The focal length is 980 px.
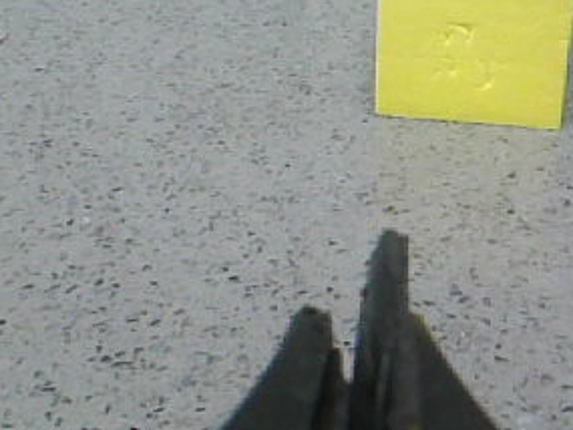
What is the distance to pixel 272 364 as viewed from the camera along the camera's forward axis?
10.9cm

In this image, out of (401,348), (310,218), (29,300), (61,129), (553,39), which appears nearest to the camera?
(401,348)

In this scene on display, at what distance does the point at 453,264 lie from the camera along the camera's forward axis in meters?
0.248

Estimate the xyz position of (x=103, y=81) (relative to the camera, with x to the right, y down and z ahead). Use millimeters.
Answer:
(-63, -47, 347)

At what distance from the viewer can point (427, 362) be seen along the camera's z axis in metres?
0.107

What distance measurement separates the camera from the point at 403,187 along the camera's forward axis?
0.921ft

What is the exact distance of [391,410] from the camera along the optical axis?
0.097 meters

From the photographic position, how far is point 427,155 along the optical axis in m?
0.296

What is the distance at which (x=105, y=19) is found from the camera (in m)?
0.397

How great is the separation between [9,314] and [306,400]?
155 millimetres

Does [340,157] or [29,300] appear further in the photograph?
[340,157]

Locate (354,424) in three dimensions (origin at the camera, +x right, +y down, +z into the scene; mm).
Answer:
(8, 25, 121)

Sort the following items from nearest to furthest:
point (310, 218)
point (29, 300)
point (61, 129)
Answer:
point (29, 300), point (310, 218), point (61, 129)

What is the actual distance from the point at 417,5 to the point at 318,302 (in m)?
0.108

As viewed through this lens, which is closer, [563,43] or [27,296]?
[27,296]

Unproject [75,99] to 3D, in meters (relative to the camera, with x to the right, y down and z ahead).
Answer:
(-0.070, -0.039, 0.335)

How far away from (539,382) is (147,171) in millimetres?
135

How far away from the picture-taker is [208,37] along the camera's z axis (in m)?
0.381

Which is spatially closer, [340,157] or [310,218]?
[310,218]

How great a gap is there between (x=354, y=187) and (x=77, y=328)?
0.090m

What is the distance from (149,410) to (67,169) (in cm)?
10.8

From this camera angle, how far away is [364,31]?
0.381 meters

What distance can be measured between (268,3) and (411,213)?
0.173 meters
